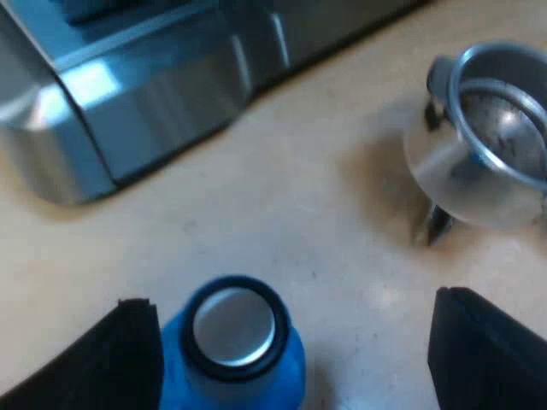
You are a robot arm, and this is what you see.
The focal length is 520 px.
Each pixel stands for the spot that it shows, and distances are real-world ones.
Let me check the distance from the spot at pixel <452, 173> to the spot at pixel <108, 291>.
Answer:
4.9 in
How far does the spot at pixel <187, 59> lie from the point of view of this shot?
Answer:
6.9 in
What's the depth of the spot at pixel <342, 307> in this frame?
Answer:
7.6 in
